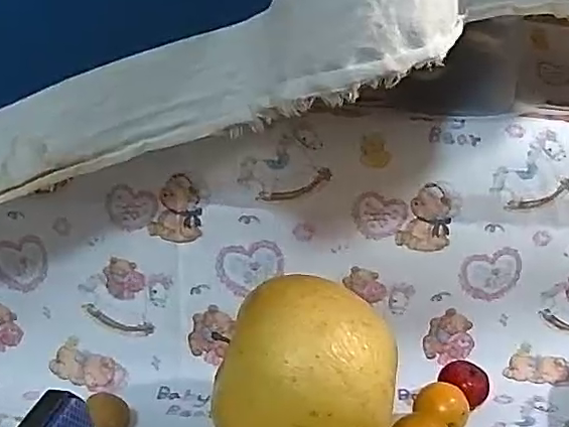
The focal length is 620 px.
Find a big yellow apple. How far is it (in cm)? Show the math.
Pixel: (304, 378)
Opposite edges: (224, 353), (393, 409)
Apparent size = sqrt((393 - 224)**2 + (409 - 353)**2) = 178 px
Real size ~ 7.0 cm
Distance from the camera = focal length * real size / apparent size = 620 * 7.0 / 178 = 24.4 cm
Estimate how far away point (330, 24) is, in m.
0.215
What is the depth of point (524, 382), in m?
0.337
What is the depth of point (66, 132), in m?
0.256
